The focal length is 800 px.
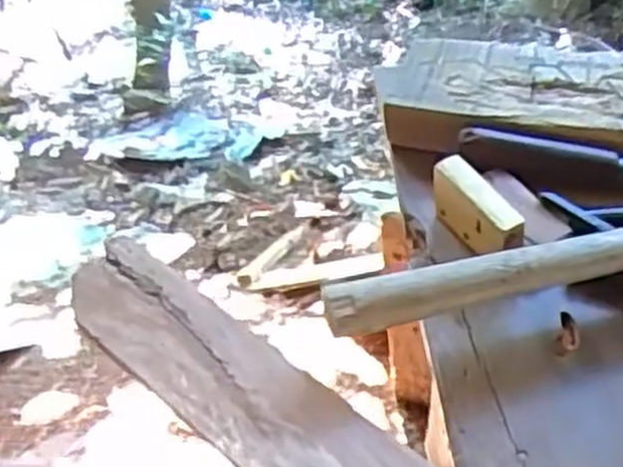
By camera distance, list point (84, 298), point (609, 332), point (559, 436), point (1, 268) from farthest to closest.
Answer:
point (1, 268), point (84, 298), point (609, 332), point (559, 436)

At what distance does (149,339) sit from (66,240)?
1.710 metres

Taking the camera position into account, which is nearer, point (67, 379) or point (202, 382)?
point (202, 382)

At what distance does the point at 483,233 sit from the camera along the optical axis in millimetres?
516

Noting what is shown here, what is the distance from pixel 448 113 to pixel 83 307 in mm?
281

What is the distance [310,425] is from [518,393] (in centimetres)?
11.9

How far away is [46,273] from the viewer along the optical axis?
2.064 metres

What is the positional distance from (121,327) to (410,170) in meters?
0.236

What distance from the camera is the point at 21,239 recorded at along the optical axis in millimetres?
2195

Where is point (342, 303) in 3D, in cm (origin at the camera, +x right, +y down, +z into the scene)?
(1.9, 3.9, 45.8)

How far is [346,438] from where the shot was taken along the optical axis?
0.439 metres

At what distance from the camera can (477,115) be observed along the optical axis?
589 mm

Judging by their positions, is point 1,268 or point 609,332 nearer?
point 609,332

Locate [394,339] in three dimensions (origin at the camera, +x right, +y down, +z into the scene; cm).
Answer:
(13.0, 16.3, 123.8)

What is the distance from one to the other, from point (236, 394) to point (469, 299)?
0.141 meters

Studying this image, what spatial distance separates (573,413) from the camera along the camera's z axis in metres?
0.441

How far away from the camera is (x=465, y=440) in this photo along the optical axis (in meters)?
0.439

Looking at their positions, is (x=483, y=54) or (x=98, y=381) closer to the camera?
(x=483, y=54)

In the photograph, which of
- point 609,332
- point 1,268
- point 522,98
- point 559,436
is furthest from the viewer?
point 1,268

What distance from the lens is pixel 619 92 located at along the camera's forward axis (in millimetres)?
591

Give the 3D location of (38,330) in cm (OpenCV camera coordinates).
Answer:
(-54.7, 19.7, 183.3)

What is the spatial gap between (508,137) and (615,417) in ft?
0.743

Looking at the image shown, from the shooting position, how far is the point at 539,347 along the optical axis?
477 millimetres
